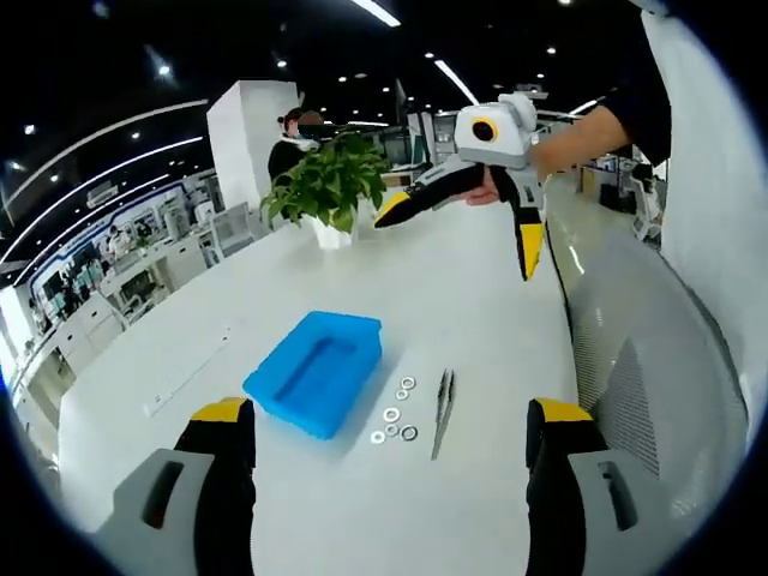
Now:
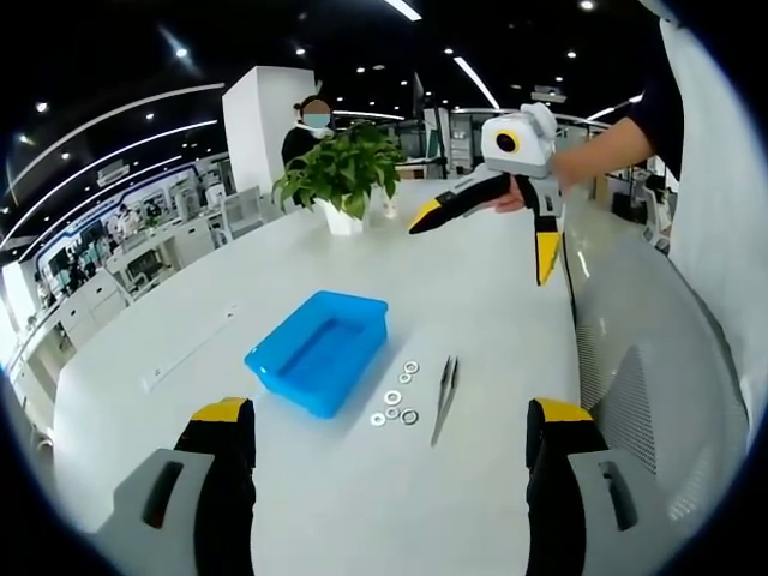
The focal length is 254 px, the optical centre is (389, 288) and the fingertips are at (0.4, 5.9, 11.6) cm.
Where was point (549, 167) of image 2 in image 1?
[527, 157]
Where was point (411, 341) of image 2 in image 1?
[406, 357]
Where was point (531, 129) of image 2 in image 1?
[510, 117]
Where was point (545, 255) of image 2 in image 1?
[530, 248]
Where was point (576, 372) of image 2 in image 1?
[572, 375]
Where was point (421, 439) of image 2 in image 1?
[421, 454]
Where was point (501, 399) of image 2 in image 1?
[498, 407]
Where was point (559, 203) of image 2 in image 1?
[540, 194]
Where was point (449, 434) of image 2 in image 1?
[448, 447]
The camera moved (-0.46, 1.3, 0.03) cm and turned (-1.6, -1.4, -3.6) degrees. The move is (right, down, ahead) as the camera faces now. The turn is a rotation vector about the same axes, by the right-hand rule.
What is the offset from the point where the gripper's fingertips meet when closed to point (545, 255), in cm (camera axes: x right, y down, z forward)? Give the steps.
Same point in image 1: (530, 248)
Lens distortion: too large to triangulate
Depth ~ 22.0 cm
Right of the camera ~ 15.8 cm
Down from the camera ~ -3.4 cm
From the fingertips = (right, down, depth) - fingertips = (15.8, -3.4, 22.0) - (0.4, 5.9, 11.6) = (15.4, -9.3, 10.4) cm
Between the fingers? no
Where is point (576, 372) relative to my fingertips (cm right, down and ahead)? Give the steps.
Same point in image 1: (572, 375)
Lens distortion: too large to triangulate
Depth ~ 24.1 cm
Right of the camera ~ 23.5 cm
Down from the camera ~ 10.5 cm
From the fingertips = (right, down, depth) - fingertips = (23.5, 10.5, 24.1) - (0.4, 5.9, 11.6) = (23.1, 4.6, 12.5) cm
Between the fingers? no
